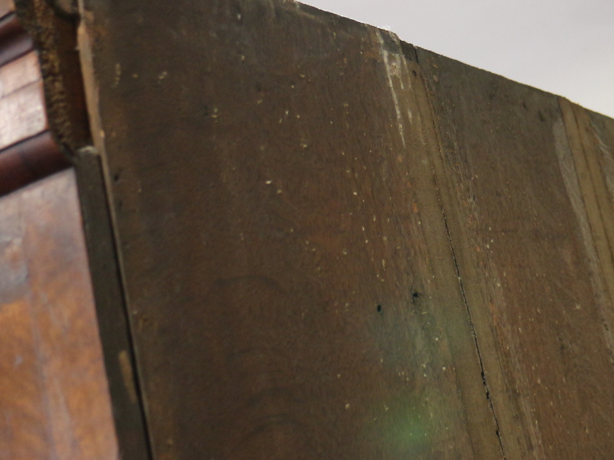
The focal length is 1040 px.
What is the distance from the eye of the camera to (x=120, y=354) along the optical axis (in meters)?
0.54

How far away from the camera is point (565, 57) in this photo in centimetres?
366

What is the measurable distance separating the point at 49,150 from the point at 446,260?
0.38m

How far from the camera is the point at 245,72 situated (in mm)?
677

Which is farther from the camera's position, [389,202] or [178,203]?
[389,202]

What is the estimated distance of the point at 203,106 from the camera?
0.63 m

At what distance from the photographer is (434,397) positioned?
29.7 inches

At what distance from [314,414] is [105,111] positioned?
0.74 ft

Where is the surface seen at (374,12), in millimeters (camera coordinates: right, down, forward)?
(195, -632, 2986)

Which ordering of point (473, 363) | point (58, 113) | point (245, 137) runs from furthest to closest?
point (473, 363) → point (245, 137) → point (58, 113)

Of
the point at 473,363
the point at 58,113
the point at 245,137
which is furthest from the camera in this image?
the point at 473,363

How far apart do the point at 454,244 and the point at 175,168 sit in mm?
314

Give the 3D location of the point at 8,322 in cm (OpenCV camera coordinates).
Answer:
(-16, 5, 58)

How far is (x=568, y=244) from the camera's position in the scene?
41.2 inches

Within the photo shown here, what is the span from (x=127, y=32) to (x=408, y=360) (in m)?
0.30

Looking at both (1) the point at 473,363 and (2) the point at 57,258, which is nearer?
(2) the point at 57,258

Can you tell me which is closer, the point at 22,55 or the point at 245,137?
the point at 22,55

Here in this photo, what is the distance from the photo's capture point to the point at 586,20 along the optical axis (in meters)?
3.30

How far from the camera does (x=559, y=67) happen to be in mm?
3781

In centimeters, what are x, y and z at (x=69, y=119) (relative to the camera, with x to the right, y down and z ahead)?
(-12, -6, 55)

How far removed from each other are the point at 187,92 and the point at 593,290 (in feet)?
1.94

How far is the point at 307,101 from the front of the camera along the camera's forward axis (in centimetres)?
73

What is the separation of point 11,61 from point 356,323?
28 cm
